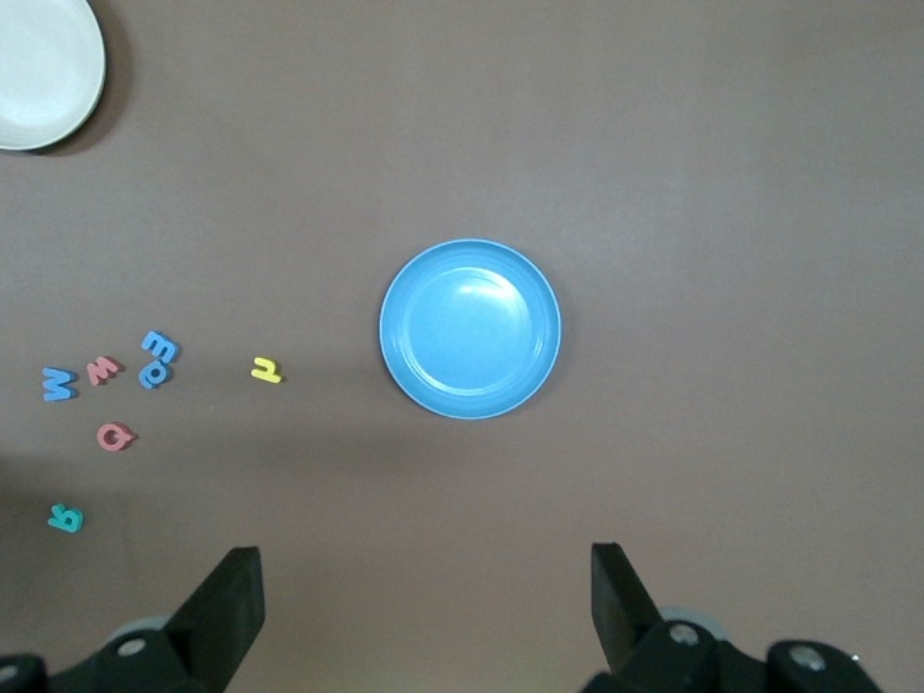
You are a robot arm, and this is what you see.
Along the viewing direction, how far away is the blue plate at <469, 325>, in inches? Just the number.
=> 24.7
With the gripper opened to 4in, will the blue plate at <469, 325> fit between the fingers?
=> no
